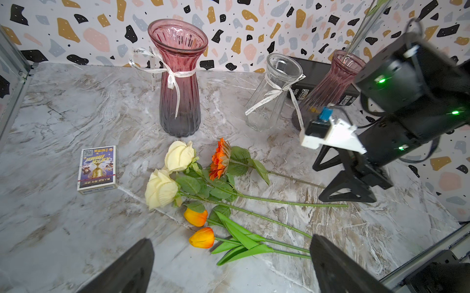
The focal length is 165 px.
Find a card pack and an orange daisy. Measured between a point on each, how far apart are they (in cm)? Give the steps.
Card pack: pixel (98, 167), depth ≈ 32.7 cm
Orange daisy: pixel (220, 159), depth ≈ 34.3 cm
Offset in the image plane ≈ 24.2 cm
Depth offset = 34.3 - 32.7 = 1.6 cm
Total distance = sqrt(offset in the image plane^2 + depth offset^2) = sqrt(24.2^2 + 1.6^2) = 24.3 cm
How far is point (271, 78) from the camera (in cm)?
39.7
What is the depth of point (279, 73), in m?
0.370
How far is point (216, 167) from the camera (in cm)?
34.8
